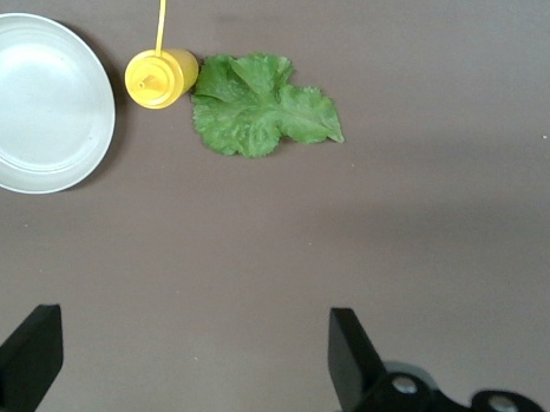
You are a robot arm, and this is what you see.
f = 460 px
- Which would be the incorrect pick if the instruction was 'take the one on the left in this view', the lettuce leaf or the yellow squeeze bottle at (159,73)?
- the lettuce leaf
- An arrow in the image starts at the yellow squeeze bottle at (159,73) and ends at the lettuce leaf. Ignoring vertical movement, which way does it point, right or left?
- right
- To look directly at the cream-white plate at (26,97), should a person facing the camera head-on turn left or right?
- right
